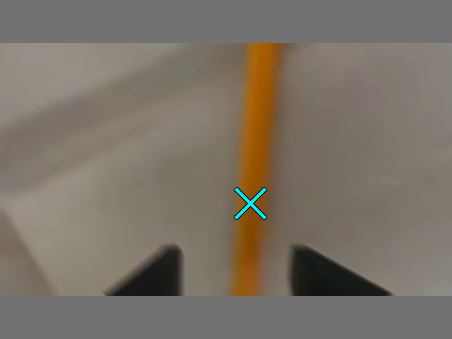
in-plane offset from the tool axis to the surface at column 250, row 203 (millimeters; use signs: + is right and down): (+7, -14)
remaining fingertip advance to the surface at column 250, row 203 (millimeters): 10
